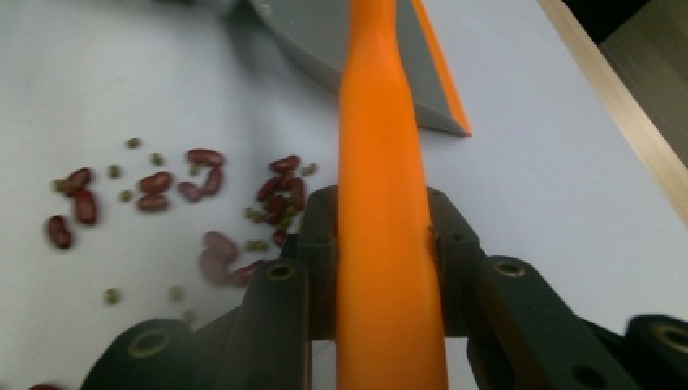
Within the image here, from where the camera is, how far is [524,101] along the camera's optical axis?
27.4cm

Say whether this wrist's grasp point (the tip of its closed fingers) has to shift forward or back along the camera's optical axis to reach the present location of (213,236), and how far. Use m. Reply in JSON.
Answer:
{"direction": "forward", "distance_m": 0.038}

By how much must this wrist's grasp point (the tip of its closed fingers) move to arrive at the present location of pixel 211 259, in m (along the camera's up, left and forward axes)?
(-0.018, 0.063, 0.033)

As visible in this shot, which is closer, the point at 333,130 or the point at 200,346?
the point at 200,346

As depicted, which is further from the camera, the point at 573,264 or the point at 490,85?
the point at 490,85

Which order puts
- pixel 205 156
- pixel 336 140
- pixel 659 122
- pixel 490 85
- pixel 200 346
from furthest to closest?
pixel 659 122
pixel 490 85
pixel 336 140
pixel 205 156
pixel 200 346

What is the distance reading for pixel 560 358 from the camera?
48 millimetres

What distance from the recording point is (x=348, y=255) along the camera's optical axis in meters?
0.081

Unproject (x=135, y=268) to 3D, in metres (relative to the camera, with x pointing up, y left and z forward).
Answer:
(-0.029, 0.081, 0.137)

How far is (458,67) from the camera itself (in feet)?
0.890

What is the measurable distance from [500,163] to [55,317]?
0.780 feet

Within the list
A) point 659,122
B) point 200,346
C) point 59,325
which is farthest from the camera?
point 659,122

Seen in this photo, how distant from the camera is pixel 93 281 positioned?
130 millimetres

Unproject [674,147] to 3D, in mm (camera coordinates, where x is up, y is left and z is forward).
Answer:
(148, -1017, 1072)

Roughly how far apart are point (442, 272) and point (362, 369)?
27 millimetres

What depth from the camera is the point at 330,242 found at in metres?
0.079

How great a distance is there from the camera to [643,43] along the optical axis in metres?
1.106

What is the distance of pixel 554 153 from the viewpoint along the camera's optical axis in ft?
0.820

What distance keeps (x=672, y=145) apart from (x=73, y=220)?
1.470 meters

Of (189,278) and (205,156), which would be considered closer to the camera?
(189,278)

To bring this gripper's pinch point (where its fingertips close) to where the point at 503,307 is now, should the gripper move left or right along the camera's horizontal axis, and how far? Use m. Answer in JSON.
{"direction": "right", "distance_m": 0.018}

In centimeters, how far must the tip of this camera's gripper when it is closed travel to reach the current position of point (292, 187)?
7.1

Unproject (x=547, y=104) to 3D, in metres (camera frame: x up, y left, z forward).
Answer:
(0.072, -0.164, 0.280)

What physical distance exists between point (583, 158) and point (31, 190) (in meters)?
0.325

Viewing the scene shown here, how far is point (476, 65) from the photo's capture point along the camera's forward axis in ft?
0.919

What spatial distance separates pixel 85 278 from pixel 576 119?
0.334 m

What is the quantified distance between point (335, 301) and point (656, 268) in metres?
0.245
